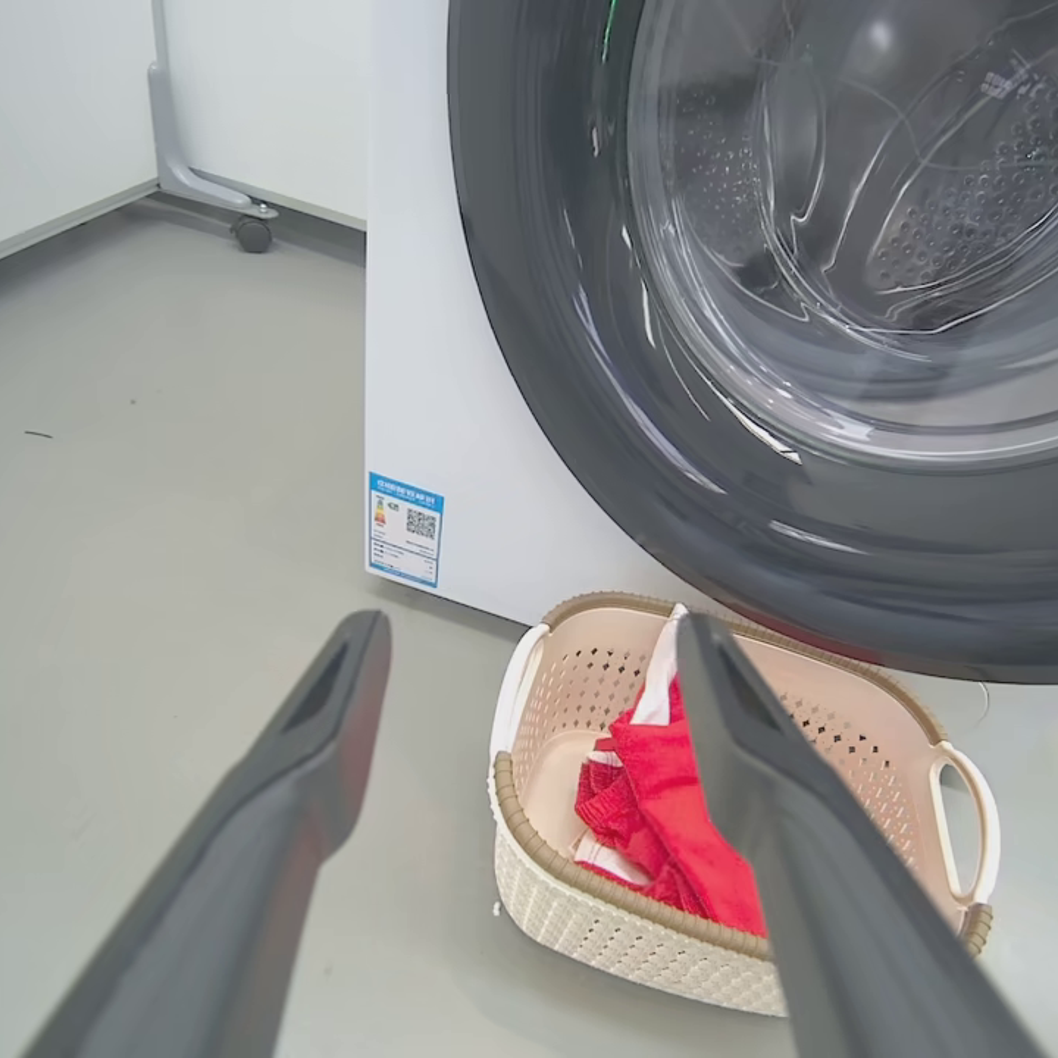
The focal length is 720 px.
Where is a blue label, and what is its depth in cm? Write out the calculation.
Location: (401, 531)
Opposite edges: (367, 529), (441, 533)
Apparent size = sqrt((441 - 367)**2 + (533 - 529)**2) = 74 px
Real size ~ 6.3 cm
Distance from the camera = focal length * real size / apparent size = 720 * 6.3 / 74 = 61.3 cm
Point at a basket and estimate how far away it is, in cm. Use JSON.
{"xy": [604, 913], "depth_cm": 35.2}
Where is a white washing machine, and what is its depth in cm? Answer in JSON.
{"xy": [443, 369], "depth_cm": 47.9}
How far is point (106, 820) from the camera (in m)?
0.441
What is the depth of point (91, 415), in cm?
71.3
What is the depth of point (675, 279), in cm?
38.5
